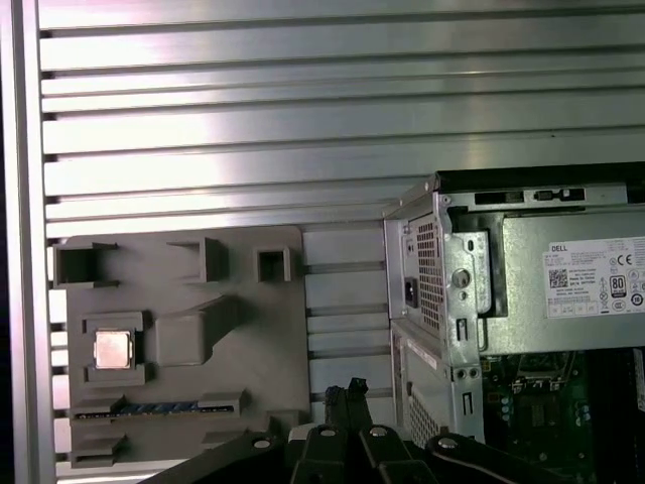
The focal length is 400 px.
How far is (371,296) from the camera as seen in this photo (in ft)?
1.242

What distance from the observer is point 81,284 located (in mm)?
329

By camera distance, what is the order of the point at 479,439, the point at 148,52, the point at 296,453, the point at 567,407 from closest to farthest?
the point at 296,453
the point at 479,439
the point at 567,407
the point at 148,52

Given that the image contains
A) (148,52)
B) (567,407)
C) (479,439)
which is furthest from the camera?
(148,52)

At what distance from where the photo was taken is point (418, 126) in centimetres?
38.6

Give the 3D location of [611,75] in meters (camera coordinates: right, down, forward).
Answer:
(0.287, -0.171, 0.391)

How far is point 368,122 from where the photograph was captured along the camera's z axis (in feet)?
1.262

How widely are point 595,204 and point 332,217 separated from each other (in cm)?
21.7

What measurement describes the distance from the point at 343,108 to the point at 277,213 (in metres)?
0.119

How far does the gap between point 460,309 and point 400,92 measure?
0.841ft

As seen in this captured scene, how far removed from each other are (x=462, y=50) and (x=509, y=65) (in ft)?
0.161

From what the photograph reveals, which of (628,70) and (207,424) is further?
(628,70)

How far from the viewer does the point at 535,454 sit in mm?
358

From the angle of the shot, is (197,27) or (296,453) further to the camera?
(197,27)

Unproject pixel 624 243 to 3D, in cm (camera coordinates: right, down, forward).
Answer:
(17.1, -0.2, 22.3)

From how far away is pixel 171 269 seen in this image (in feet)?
1.212

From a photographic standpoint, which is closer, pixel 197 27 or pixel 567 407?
pixel 567 407

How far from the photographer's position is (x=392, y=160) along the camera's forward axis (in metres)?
0.384

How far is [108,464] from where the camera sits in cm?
33.8

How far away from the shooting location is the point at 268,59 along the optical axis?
385 mm

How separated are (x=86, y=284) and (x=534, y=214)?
1.105 ft

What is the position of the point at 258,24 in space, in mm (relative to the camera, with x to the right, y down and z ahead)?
(-61, -217, 386)

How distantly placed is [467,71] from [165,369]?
405 mm
